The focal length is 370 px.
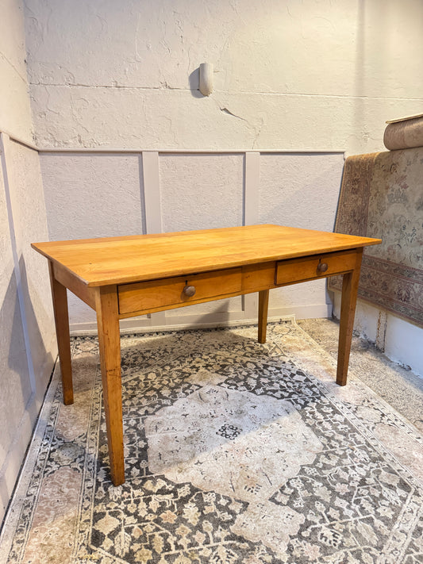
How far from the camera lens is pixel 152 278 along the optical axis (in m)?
1.22

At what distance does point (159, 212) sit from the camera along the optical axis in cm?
259

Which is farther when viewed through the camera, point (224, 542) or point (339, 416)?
point (339, 416)

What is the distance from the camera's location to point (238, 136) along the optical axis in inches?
103

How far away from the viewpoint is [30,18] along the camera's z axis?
2189 mm

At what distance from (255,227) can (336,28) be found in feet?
5.15

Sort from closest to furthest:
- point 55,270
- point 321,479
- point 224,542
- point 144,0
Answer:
point 224,542, point 321,479, point 55,270, point 144,0

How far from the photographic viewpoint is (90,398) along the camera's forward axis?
192 cm

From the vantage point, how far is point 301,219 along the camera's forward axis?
9.42 ft

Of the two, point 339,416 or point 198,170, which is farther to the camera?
point 198,170

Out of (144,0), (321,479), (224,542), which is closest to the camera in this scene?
(224,542)

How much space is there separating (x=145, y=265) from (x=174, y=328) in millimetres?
1537

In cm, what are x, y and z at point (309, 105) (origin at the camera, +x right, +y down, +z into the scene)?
(70, -127, 267)

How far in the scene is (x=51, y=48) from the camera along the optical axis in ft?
7.38

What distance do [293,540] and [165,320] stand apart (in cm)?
182

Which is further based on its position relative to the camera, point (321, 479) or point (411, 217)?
point (411, 217)

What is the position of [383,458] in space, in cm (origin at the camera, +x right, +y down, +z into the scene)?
(69, 71, 149)

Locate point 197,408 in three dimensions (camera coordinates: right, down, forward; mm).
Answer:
(-70, 626, 1828)

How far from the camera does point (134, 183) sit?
2527 millimetres

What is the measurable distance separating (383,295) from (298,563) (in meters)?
1.72

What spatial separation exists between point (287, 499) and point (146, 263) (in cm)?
97

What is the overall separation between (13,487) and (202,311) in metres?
1.71

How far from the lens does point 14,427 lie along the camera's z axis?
4.84 feet
